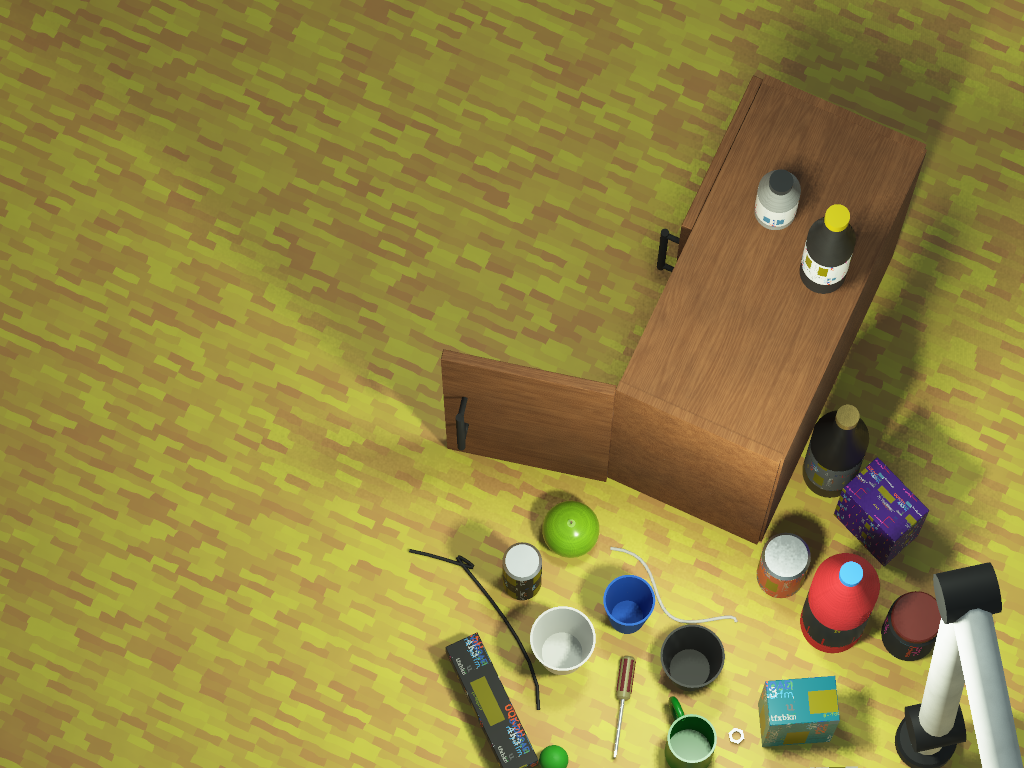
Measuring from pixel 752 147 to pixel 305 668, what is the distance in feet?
3.13

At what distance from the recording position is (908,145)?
4875 millimetres

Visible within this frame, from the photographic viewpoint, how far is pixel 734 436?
15.664 ft

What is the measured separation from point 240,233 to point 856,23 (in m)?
0.93

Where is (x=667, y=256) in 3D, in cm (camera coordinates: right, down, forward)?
(21.8, -17.9, 532.2)

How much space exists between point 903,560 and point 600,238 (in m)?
0.62

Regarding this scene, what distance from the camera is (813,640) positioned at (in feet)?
16.87

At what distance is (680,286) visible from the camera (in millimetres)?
4827

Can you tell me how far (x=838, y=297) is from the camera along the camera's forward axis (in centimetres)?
482.3

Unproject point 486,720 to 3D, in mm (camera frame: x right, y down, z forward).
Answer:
(-34, 453, 5108)

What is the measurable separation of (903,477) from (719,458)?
0.46m

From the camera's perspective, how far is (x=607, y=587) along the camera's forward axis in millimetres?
5087

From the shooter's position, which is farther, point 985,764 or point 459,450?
point 459,450

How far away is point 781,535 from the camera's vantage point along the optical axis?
5.09 meters

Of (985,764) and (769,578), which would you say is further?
(769,578)

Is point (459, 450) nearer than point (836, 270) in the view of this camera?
No

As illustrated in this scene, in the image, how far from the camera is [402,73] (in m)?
5.39
